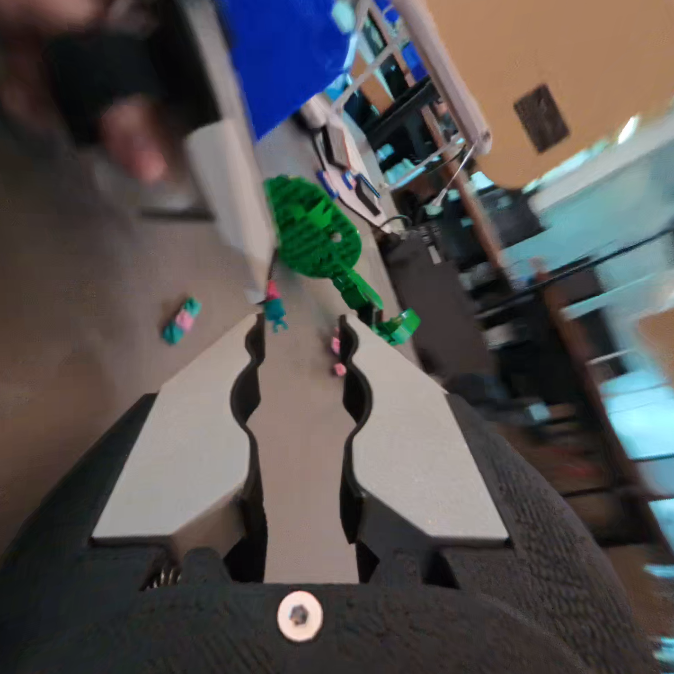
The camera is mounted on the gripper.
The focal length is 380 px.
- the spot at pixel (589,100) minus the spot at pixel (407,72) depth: -1.606 m.
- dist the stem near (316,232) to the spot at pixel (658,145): 4.248 m.
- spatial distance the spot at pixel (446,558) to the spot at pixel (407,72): 2.489 m.
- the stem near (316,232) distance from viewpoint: 0.269 m.
